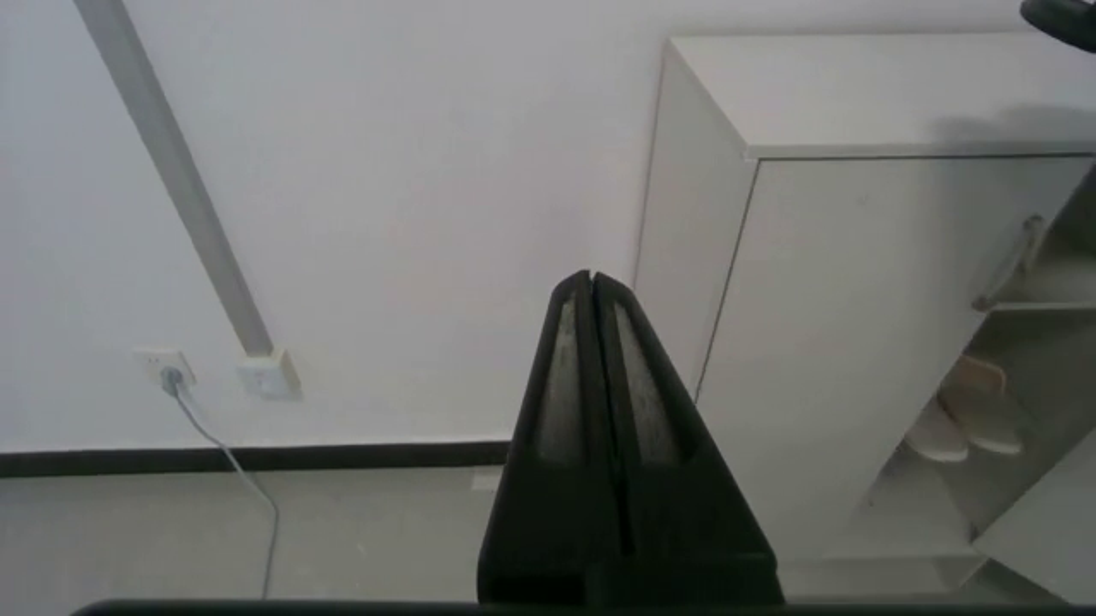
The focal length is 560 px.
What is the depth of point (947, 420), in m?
0.684
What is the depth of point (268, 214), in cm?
67.6
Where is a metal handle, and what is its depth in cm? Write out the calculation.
Location: (1018, 266)
Opposite edges: (986, 310), (1044, 221)
Span in pixels = √((1044 - 986)² + (310 - 221)²) = 106 px
Physical span ≈ 8.0 cm
Depth = focal length · physical span / span in pixels = 560 · 8.0 / 106 = 42.3 cm
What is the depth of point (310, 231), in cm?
69.4
